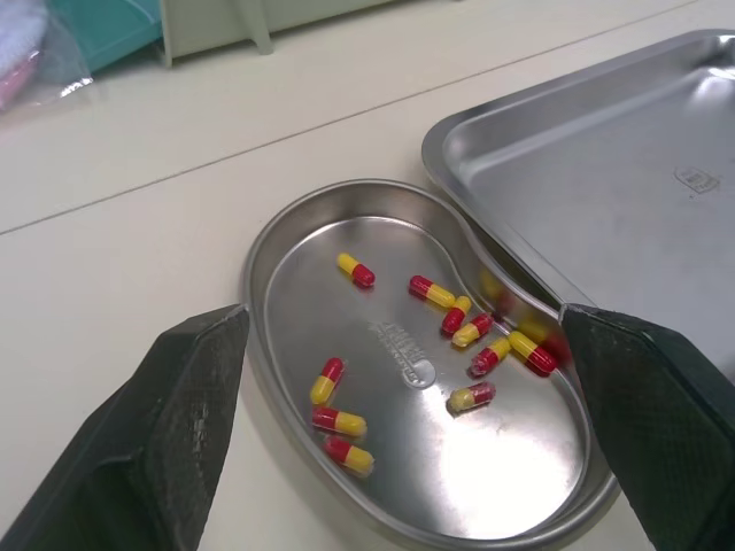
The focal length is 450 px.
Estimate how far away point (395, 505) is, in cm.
15.2
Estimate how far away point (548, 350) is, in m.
0.19
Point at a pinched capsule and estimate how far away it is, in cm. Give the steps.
Location: (363, 278)
Opposite edges: (337, 256), (372, 284)
Size in pixels = √((372 - 337)² + (284 - 256)²) = 45 px
Real size ≈ 2.2 cm
Depth = focal length · real size / size in pixels = 450 · 2.2 / 45 = 22.0 cm
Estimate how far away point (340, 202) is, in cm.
22.3
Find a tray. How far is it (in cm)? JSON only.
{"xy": [511, 473], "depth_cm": 15.9}
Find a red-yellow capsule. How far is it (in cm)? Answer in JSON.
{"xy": [490, 356], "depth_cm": 18.5}
